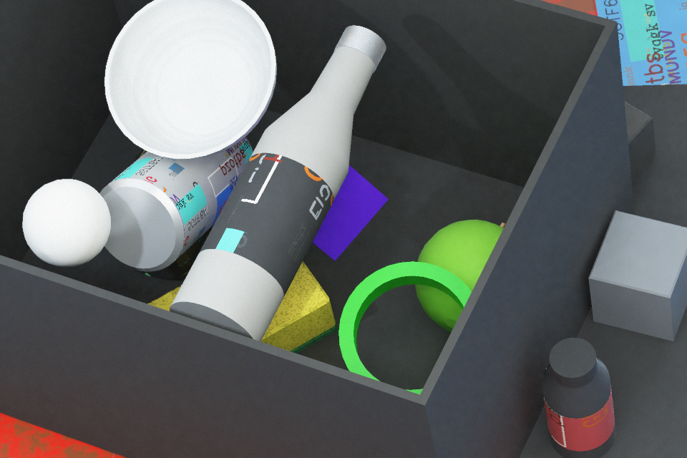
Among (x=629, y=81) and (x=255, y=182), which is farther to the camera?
(x=629, y=81)

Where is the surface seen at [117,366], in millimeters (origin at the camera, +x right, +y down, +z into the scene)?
(-144, 87, 1825)

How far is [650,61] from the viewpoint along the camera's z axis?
2826 mm

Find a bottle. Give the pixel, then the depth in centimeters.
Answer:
(280,199), 178.8 centimeters

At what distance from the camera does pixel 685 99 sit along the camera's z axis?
6.712 ft

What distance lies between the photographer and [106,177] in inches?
81.61

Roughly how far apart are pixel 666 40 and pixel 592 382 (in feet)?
3.473

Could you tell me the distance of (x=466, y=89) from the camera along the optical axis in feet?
6.391

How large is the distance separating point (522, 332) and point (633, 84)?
102.8 cm

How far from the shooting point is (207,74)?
1910mm

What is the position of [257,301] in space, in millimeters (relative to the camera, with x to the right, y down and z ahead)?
(-53, 45, 1764)

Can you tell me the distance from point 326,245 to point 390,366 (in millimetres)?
115

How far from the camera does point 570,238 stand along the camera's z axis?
186.2 cm

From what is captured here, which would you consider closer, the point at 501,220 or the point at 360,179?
the point at 360,179

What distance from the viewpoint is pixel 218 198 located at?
1.895m

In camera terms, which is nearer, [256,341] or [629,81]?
[256,341]

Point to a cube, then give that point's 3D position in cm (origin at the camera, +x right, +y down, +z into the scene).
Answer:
(640,276), at (19.7, 3.2, 190.0)

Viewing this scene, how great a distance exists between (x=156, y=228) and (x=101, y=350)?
0.301 feet

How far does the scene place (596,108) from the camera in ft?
6.003
